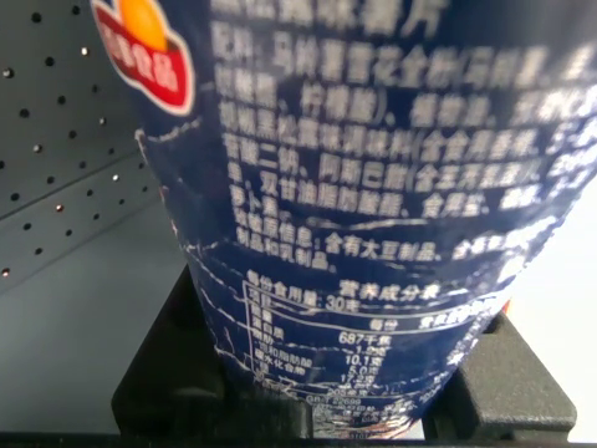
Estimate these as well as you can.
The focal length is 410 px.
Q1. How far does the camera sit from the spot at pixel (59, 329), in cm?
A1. 23.6

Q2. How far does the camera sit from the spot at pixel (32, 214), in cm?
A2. 23.6

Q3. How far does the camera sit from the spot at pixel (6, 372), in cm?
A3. 21.2

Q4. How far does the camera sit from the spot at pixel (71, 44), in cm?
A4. 21.5

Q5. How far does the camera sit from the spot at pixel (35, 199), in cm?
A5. 23.5

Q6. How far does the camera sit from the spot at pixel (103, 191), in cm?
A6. 27.3

